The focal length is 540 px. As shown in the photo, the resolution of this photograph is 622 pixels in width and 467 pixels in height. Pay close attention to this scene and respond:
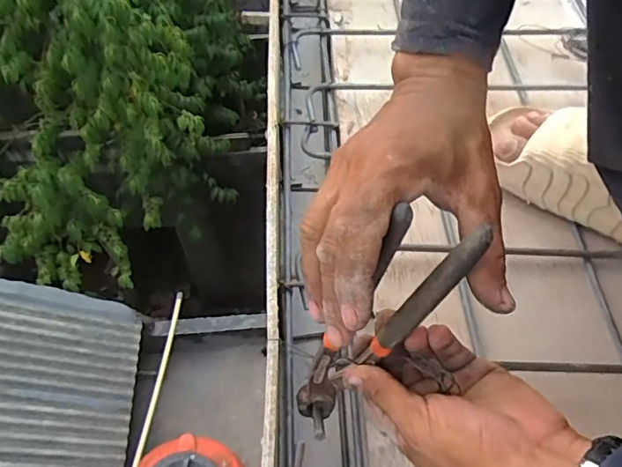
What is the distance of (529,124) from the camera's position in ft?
1.92

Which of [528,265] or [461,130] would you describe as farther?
[528,265]

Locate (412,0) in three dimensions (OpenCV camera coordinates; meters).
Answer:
(0.060, -0.138, 0.319)

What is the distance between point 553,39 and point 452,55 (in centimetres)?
50.5

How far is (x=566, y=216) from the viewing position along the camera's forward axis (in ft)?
1.83

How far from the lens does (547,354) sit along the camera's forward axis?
0.51 m

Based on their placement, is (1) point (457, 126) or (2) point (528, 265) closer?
(1) point (457, 126)

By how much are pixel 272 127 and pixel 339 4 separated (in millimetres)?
342

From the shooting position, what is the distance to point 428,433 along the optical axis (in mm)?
316

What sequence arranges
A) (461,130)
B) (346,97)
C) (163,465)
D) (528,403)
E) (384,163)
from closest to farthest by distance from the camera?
1. (384,163)
2. (461,130)
3. (528,403)
4. (346,97)
5. (163,465)

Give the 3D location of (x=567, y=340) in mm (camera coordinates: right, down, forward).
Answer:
(243, 101, 510)

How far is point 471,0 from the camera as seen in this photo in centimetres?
30.0

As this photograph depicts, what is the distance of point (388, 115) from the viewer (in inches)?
12.26

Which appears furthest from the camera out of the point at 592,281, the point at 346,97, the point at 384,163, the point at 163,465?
the point at 163,465

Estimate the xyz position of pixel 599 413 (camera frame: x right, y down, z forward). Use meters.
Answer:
(0.243, 0.152, 0.453)

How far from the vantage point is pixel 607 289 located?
0.53 m

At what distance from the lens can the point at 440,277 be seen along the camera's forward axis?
28.9cm

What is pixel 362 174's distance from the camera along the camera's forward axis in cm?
28.3

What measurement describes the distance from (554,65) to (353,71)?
10.98 inches

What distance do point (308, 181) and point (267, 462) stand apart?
421 mm

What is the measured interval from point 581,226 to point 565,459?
0.32 m

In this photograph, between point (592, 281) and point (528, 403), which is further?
point (592, 281)

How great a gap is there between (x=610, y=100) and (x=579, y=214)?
0.14m
